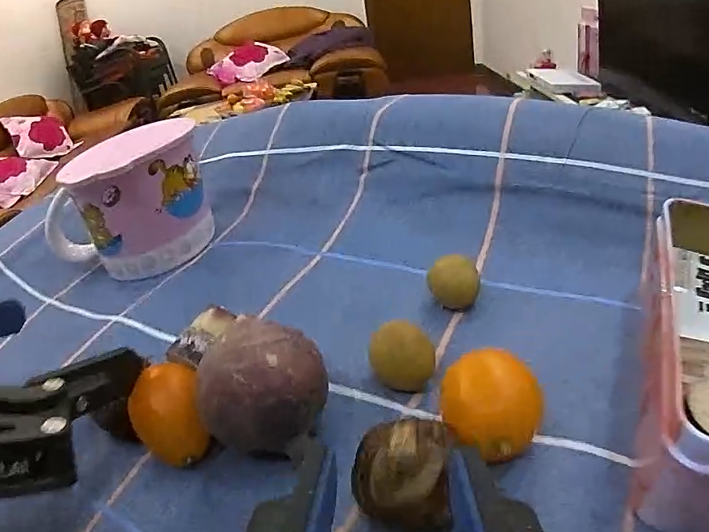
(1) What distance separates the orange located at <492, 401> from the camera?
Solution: Depth: 6in.
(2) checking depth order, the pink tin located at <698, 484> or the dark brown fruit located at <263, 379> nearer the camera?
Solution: The pink tin, by the look of it.
